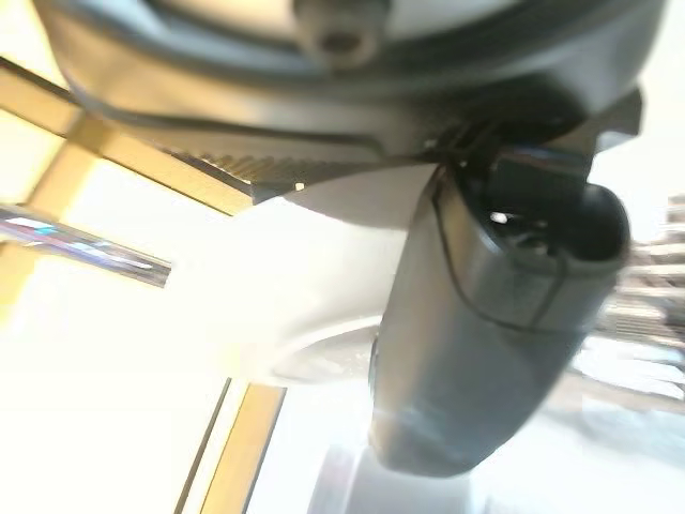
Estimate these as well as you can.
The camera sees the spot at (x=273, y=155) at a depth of 6 cm.
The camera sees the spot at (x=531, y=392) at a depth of 7 cm.
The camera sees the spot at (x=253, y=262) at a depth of 9 cm.
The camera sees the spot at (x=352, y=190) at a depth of 7 cm.
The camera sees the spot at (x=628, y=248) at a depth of 6 cm.
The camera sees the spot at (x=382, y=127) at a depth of 5 cm.
